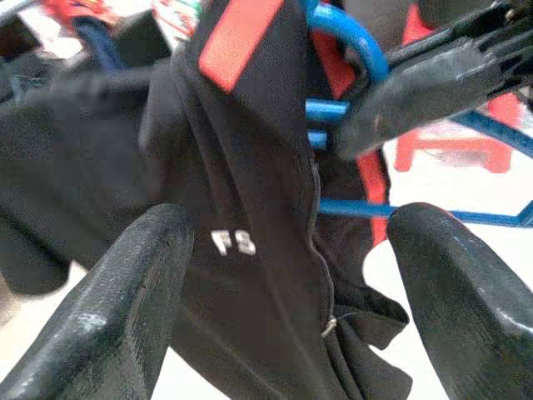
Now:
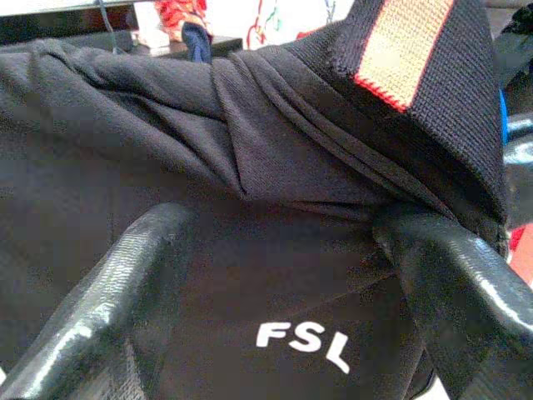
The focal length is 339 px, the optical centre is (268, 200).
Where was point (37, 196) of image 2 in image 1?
out of view
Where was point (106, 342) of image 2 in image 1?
on the gripper
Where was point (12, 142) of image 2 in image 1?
out of view
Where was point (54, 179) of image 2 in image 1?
out of view
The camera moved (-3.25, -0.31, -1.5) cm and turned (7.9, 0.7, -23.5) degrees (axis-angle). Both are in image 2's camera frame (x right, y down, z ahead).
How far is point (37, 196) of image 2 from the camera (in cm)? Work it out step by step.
Same point in image 1: out of view, so can't triangulate
Depth by eye ≈ 14.2 cm
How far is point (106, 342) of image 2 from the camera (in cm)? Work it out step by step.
Same point in image 1: it moves with the camera, so can't triangulate
Depth by eye ≈ 5.3 cm
